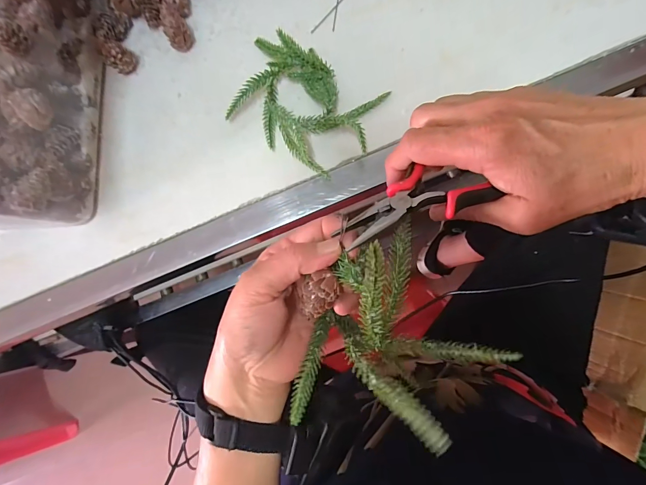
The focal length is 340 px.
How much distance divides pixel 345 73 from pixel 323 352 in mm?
242

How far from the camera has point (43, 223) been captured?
0.280 meters

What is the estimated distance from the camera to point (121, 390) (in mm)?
1175

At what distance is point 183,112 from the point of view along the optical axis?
12.81 inches

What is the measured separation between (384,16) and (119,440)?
1420 mm

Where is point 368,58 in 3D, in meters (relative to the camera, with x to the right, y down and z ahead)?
(0.041, -0.167, 0.312)

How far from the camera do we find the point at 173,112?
32.5cm

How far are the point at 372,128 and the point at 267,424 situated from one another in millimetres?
248

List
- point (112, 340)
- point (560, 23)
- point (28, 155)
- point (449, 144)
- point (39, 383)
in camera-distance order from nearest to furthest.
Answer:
point (449, 144) < point (28, 155) < point (560, 23) < point (112, 340) < point (39, 383)

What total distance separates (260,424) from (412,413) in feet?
0.339

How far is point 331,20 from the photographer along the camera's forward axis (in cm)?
32.0

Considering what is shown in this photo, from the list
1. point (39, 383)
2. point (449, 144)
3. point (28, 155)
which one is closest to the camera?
point (449, 144)

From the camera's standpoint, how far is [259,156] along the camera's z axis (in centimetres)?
31.3

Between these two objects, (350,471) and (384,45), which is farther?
(384,45)

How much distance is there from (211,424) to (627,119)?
0.288 metres

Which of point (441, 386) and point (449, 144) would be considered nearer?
point (449, 144)

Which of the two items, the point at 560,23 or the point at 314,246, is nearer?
the point at 314,246

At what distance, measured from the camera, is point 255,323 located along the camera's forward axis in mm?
200

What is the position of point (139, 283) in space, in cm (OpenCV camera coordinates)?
(-16.5, 3.7, 31.0)

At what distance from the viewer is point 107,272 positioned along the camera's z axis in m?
0.313

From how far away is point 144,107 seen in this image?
0.329m

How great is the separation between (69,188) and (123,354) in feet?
0.974

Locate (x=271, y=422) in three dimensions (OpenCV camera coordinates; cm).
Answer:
(-3.4, 11.8, 22.5)
